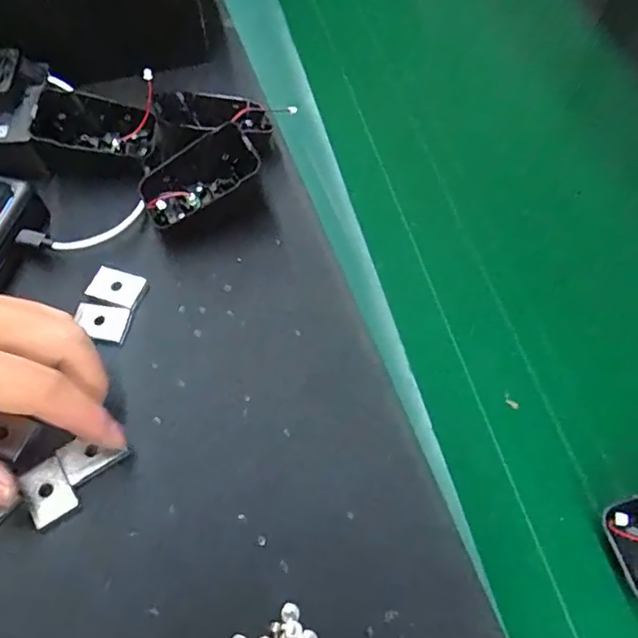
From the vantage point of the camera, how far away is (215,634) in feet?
0.739

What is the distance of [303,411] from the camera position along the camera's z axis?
0.274m

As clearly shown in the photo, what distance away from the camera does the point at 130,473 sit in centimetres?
26.0

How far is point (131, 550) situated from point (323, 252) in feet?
0.604

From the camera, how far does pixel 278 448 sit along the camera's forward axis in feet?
0.878

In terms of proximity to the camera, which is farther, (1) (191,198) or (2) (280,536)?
(1) (191,198)

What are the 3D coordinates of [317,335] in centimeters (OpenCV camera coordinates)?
(-0.1, 0.9, 29.7)

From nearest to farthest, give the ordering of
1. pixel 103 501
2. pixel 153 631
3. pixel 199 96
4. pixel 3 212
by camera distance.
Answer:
pixel 153 631, pixel 103 501, pixel 3 212, pixel 199 96

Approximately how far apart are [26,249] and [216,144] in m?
0.122

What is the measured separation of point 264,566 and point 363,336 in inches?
4.77

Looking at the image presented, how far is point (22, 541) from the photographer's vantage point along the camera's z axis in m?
0.243

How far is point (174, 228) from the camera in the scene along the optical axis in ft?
1.048

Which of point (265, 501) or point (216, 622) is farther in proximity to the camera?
point (265, 501)

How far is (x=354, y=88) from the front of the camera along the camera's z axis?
0.708m

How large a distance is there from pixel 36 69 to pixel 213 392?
240 mm

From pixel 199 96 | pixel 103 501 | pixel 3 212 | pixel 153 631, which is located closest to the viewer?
pixel 153 631

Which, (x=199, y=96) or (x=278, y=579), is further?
(x=199, y=96)

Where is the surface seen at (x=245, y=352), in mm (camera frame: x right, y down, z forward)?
(-39, 18, 294)

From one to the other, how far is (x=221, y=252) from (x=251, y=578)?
0.571 feet

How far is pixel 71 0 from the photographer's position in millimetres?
339

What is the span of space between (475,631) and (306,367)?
13.9 cm

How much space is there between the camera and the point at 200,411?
0.277 m

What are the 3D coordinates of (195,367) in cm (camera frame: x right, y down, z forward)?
(-6.4, 2.5, 28.8)
